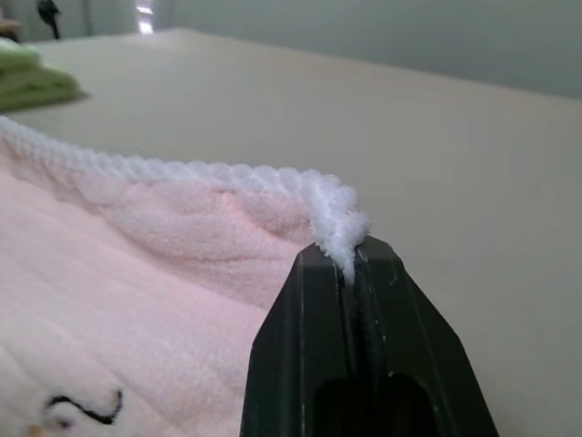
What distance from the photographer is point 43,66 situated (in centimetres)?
46.0

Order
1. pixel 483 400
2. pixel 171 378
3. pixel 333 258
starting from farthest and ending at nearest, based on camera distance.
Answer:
pixel 171 378 > pixel 333 258 > pixel 483 400

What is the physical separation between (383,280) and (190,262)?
69mm

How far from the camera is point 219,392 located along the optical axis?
0.337 feet

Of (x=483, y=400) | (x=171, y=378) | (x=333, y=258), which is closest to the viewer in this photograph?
(x=483, y=400)

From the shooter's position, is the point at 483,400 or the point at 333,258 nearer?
the point at 483,400

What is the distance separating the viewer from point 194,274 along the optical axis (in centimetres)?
12.5

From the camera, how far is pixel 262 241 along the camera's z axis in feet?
0.359

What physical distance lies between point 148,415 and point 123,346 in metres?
0.020

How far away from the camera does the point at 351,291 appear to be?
77mm

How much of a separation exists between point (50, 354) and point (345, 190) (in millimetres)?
97

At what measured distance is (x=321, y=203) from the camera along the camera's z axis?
0.329ft

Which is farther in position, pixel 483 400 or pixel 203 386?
pixel 203 386

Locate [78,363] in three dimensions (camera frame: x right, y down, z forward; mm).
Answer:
(-60, 41, 118)

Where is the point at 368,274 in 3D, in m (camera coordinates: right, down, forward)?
(0.013, 0.010, 0.074)

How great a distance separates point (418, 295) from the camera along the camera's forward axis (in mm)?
71

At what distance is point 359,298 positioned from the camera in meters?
0.073

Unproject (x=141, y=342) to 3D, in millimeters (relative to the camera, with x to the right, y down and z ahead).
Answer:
(-41, 34, 115)

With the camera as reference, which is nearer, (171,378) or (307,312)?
(307,312)

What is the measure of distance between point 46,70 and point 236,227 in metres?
0.457

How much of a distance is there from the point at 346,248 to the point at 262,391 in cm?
3.3

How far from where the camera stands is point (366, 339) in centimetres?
6.6

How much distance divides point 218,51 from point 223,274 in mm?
772
